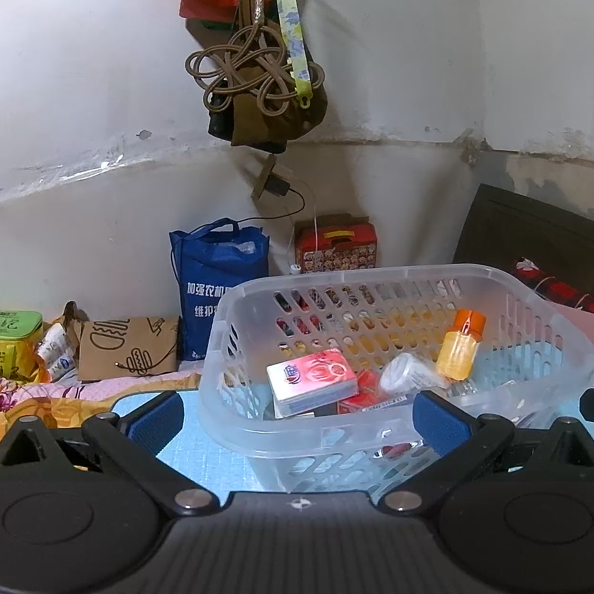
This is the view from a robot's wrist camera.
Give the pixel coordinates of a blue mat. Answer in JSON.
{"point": [183, 451]}

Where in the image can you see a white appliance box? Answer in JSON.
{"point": null}

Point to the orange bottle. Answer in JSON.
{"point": [460, 351]}

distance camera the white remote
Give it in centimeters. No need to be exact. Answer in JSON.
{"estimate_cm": null}

